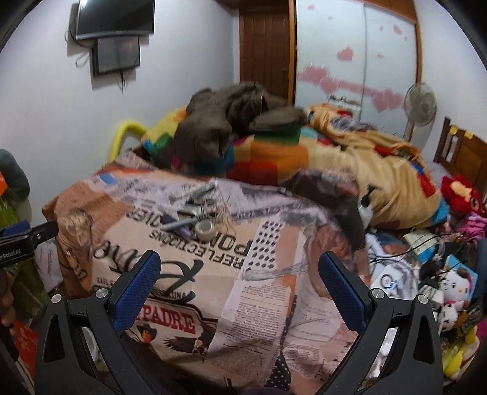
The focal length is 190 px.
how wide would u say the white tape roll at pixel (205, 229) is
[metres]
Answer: 0.039m, roughly.
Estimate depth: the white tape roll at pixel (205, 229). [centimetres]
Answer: Approximately 37.1cm.
